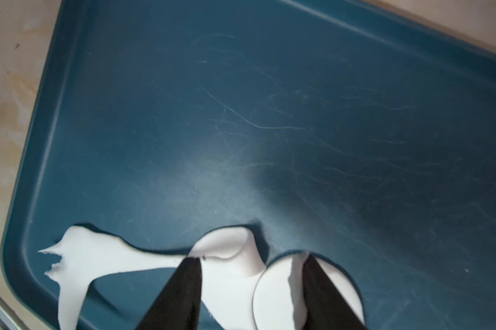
Along the gripper's forward direction, how far do the fingertips have left to the blue tray seen at (241, 98)?
(A) 14 cm
(B) 27 cm
(C) 52 cm
(D) 7 cm
Answer:
D
which direction should the robot hand go, and how much, to face the blue tray seen at (241, 98) straight on
(A) left: 0 cm, then down: 4 cm
(B) left: 0 cm, then up: 4 cm
Answer:
B
